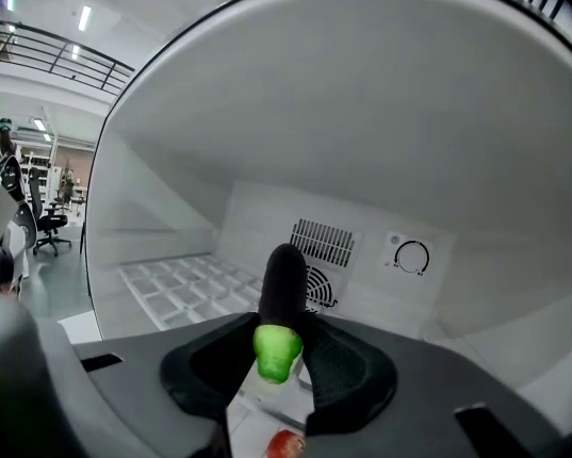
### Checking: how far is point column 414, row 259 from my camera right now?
6.6 inches

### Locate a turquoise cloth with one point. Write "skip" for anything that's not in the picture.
skip

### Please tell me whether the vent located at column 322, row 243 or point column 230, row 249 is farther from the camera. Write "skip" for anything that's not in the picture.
point column 230, row 249

